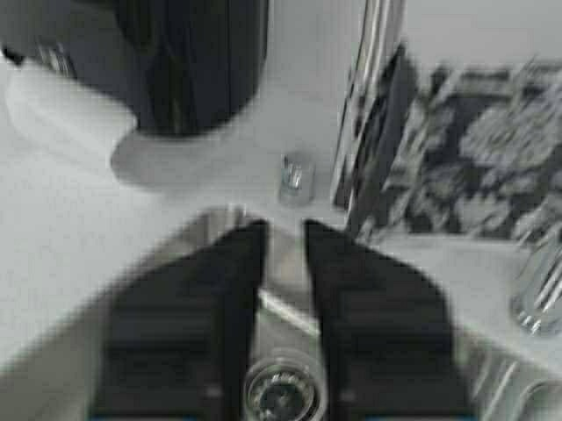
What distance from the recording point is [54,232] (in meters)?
0.571

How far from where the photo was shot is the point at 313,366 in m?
0.594

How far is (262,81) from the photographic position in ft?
1.950

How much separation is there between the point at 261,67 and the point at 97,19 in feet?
0.611

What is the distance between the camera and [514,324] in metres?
0.511

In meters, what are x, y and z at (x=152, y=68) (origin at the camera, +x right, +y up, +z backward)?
(-0.129, 0.109, -0.475)

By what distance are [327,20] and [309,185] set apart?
184 mm

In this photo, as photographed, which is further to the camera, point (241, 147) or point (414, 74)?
point (241, 147)

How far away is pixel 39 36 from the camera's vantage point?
54.0cm

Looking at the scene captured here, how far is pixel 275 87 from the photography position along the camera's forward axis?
583 millimetres

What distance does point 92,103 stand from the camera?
557mm

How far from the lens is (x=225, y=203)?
0.619m

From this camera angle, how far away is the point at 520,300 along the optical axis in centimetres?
52.0

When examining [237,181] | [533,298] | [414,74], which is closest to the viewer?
[414,74]

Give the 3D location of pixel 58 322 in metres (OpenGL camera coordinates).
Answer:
(-0.223, -0.113, -0.508)

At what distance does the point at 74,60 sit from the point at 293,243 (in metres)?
0.277

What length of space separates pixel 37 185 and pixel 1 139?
0.346 feet

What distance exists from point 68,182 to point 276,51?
27.4 centimetres

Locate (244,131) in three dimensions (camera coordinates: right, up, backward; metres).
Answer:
(-0.069, 0.075, -0.639)

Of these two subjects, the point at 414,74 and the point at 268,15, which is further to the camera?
the point at 268,15

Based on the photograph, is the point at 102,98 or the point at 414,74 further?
the point at 102,98

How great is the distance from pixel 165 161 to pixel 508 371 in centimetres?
42.7

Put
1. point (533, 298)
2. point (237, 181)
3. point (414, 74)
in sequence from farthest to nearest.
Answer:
point (237, 181) > point (533, 298) > point (414, 74)
